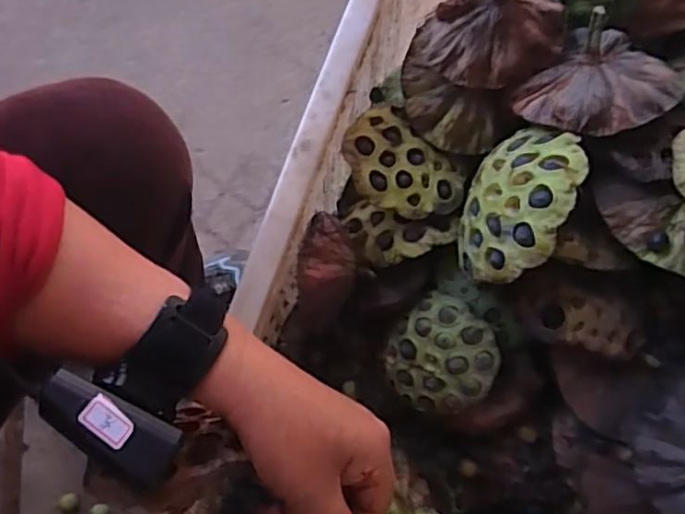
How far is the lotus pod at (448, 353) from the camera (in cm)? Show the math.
Endpoints: (399, 321), (482, 401)
Actual span: about 10.0 cm
Apparent span = sqrt((482 - 399)^2 + (401 - 321)^2) = 115 px
Focal length: about 640 px
Distance = focal length * actual span / apparent span = 640 * 10.0 / 115 = 55.7 cm
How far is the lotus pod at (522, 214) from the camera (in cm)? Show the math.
Endpoints: (549, 130), (484, 283)
Actual span: about 12.3 cm
Apparent span = sqrt((549 - 484)^2 + (283 - 130)^2) = 166 px
Distance = focal length * actual span / apparent span = 640 * 12.3 / 166 = 47.4 cm
